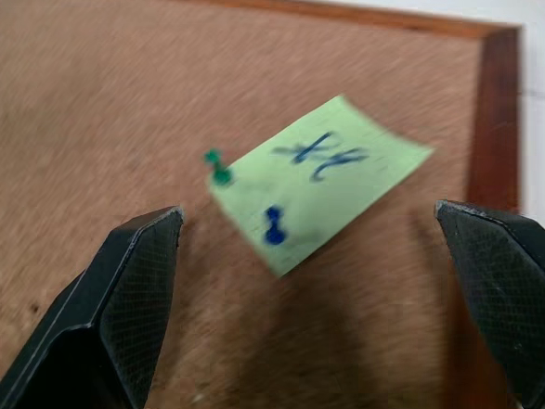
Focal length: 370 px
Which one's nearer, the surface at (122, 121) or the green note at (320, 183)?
green note at (320, 183)
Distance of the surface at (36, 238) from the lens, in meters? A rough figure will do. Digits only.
0.13
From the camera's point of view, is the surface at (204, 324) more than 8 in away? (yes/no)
no
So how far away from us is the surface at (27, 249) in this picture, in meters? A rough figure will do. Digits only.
0.12
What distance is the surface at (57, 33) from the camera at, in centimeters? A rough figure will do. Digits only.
23
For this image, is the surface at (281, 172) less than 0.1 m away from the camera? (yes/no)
no
